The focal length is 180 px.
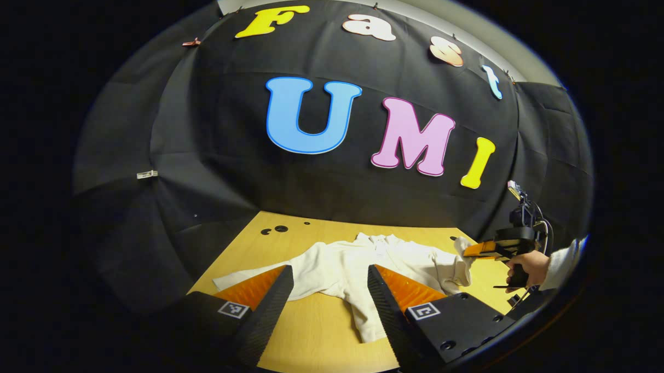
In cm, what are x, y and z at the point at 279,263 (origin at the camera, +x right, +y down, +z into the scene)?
(-15.4, 25.4, 45.0)

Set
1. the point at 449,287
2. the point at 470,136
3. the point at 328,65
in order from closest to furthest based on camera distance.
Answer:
1. the point at 449,287
2. the point at 328,65
3. the point at 470,136

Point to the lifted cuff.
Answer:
(463, 245)

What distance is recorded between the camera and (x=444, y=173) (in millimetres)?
669

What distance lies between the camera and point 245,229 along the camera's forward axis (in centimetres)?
61.3

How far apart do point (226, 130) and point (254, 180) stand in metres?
0.261

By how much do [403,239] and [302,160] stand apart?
554mm

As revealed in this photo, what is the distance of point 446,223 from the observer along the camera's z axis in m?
0.792

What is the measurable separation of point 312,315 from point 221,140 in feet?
2.352

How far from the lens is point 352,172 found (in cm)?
67.4

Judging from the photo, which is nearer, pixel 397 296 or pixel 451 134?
pixel 397 296

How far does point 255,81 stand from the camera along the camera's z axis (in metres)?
0.487

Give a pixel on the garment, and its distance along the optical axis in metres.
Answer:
(360, 262), 0.508 metres

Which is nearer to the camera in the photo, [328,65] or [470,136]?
[328,65]

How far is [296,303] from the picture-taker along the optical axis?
314 millimetres

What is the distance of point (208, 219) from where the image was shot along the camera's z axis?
2.020 ft

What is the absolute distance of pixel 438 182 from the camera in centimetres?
68.8

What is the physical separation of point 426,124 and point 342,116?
1.092 feet

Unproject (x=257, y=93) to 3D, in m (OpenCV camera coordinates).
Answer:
(-0.269, -0.380, 0.506)
